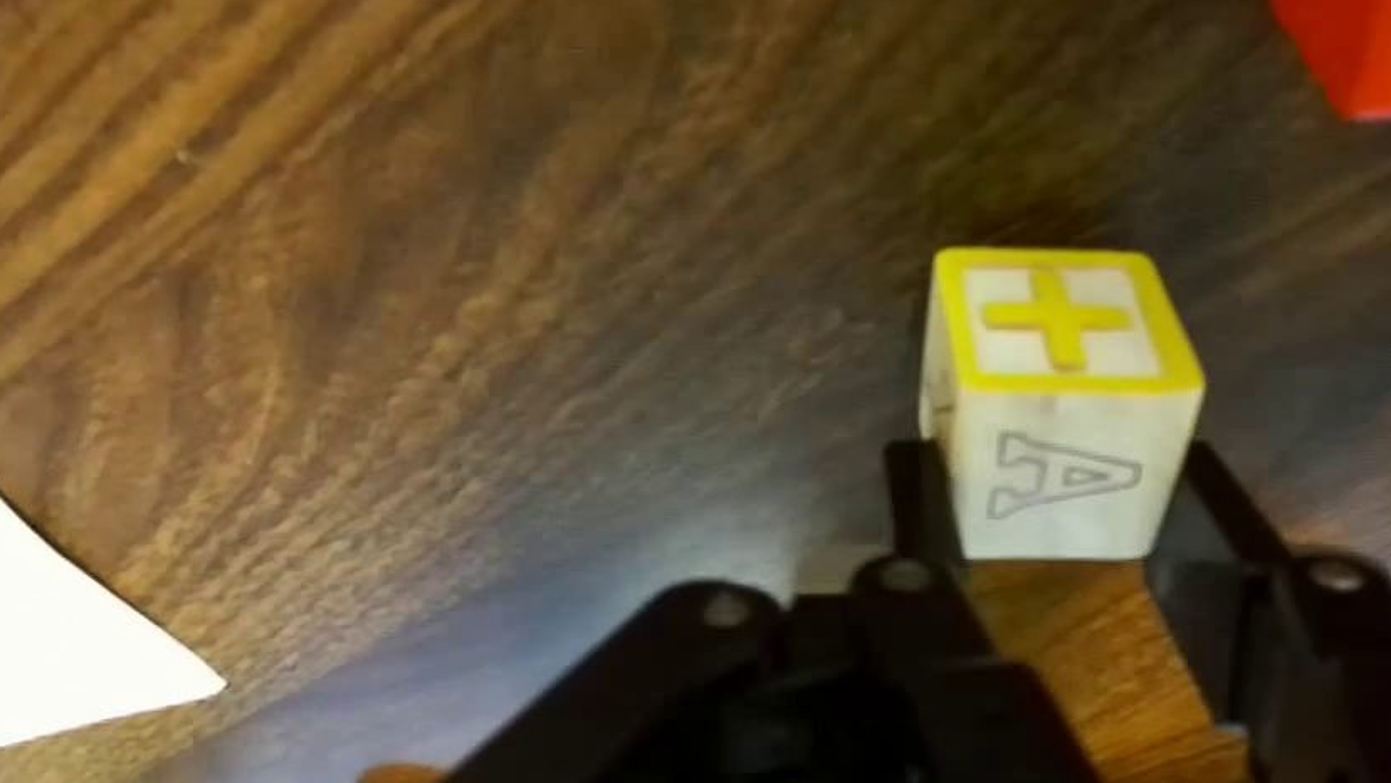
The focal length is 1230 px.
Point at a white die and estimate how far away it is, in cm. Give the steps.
Pixel: (1060, 368)
Edges: (1061, 251), (1061, 558)
Apparent size = 558 − 251 = 307 px
Physical size ≈ 4.0 cm
Distance = focal length × physical size ÷ apparent size = 1230 × 4.0 ÷ 307 = 16.0 cm
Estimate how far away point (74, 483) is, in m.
0.196
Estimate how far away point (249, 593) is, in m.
0.217
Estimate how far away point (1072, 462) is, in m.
0.150
